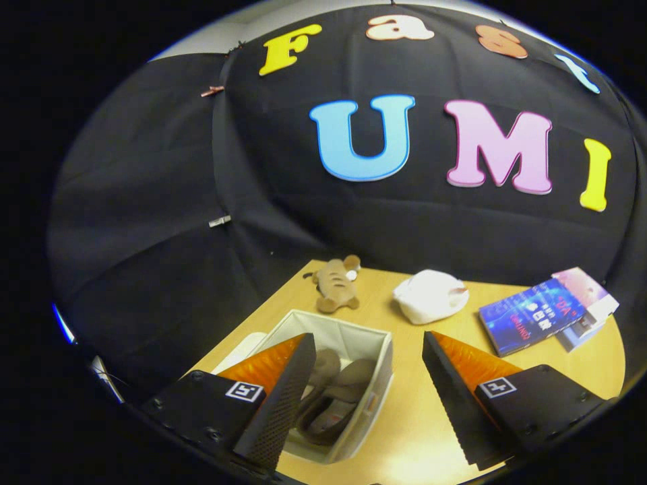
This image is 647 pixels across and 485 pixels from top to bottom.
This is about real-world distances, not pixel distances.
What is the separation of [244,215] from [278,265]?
309mm

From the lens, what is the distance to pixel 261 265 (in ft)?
3.401

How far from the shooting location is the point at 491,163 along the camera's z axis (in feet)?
1.500

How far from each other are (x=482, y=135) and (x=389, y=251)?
0.548 meters

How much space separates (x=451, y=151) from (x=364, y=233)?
43.3 cm

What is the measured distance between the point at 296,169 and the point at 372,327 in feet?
2.170

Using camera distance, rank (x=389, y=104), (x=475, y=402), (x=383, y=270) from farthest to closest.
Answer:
1. (x=383, y=270)
2. (x=389, y=104)
3. (x=475, y=402)

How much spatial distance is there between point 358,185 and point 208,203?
2.148 ft

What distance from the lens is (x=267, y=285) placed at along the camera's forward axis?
105.5cm

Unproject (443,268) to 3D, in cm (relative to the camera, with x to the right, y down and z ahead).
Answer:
(41.0, 10.2, 67.5)

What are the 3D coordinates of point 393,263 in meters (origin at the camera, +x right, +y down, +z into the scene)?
(0.251, 0.088, 0.770)

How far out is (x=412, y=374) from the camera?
13.72 inches

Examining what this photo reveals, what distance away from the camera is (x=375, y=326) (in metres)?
0.507

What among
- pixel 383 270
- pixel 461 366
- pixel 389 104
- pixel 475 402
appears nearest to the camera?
pixel 475 402

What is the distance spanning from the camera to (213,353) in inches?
19.68

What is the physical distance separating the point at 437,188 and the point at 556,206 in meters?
0.422

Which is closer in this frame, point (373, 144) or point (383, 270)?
point (373, 144)

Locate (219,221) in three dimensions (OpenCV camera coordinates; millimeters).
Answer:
(-472, -110, 914)

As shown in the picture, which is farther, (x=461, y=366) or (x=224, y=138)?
(x=224, y=138)

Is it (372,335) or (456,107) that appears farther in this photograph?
(456,107)

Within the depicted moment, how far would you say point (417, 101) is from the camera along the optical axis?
1.570 ft

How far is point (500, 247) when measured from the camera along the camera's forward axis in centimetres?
54.4

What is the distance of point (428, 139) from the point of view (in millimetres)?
522
